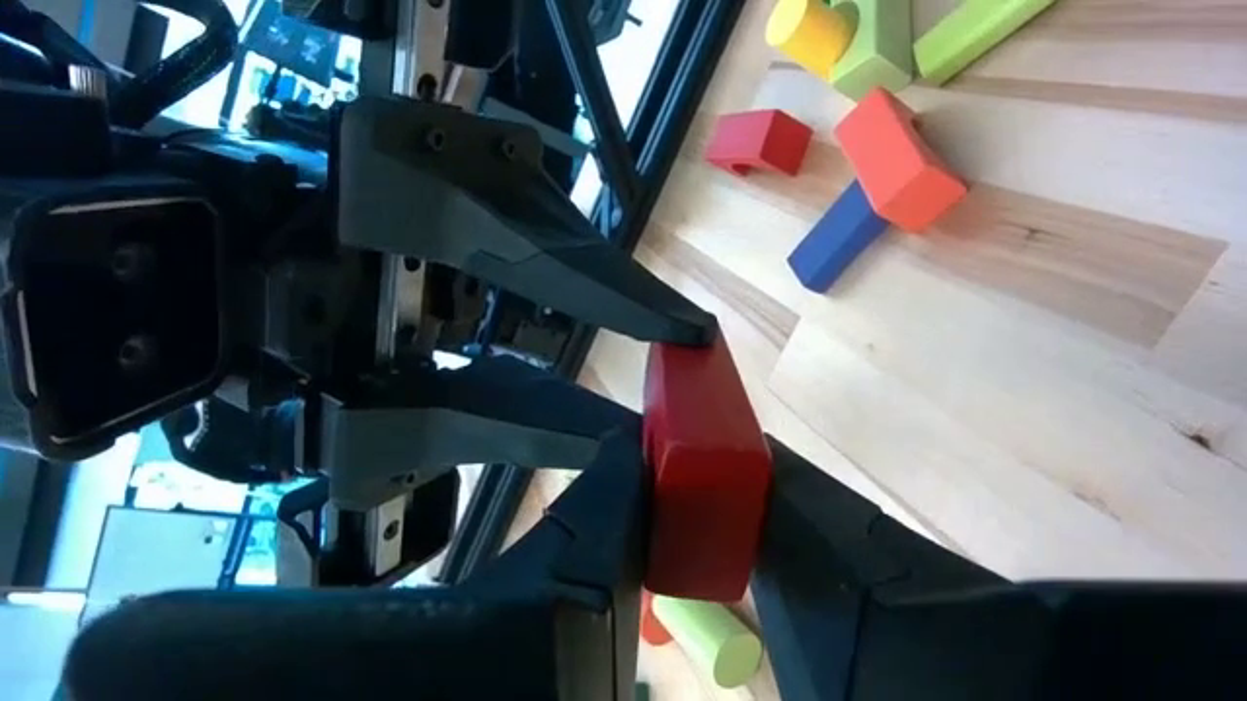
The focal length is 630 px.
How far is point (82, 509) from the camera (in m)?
3.541
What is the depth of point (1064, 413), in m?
0.219
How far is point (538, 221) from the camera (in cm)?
14.2
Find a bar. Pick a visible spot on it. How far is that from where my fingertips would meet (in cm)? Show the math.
Where the fingertips would meet: at (687, 467), depth ≈ 11.0 cm
Bar: at (700, 474), depth ≈ 8.4 cm
Ahead = object depth - fingertip depth = 8.4 - 11.0 = -2.6 cm
Right of the fingertips ≈ -0.1 cm
Down from the fingertips ≈ -0.3 cm
Total distance = √(ahead² + right² + down²) = √((-2.6)² + (-0.1)² + (-0.3)²) = 2.6 cm
